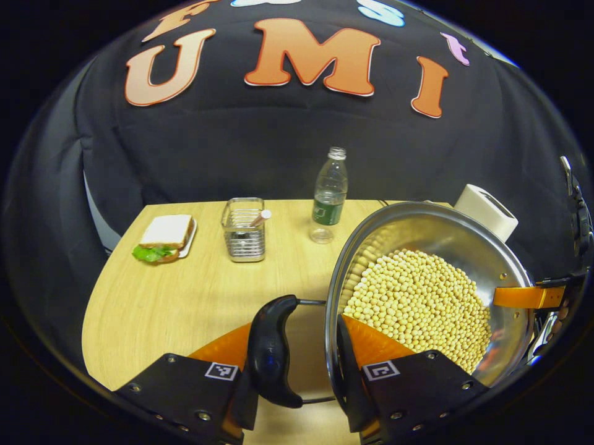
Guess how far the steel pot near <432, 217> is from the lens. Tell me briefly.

Depth: 18.7 centimeters.

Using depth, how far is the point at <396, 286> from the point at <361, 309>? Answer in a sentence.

It's about 5.1 centimeters.

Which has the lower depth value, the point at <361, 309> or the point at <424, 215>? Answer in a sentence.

The nearer one is the point at <361, 309>.

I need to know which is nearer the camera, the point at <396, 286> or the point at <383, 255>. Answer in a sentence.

The point at <396, 286> sits closer.

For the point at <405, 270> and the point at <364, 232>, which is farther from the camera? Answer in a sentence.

The point at <405, 270> is farther.

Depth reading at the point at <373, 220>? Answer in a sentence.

The depth is 16.1 centimeters.

